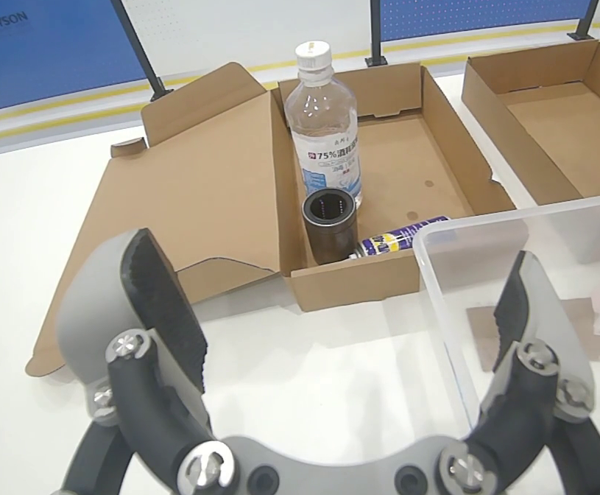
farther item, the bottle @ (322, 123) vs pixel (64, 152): pixel (64, 152)
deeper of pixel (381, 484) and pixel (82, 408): pixel (82, 408)
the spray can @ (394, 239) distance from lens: 32.4 cm
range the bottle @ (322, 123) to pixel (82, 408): 33.3 cm
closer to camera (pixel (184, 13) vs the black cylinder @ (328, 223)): the black cylinder @ (328, 223)
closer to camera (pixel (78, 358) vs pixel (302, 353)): pixel (78, 358)
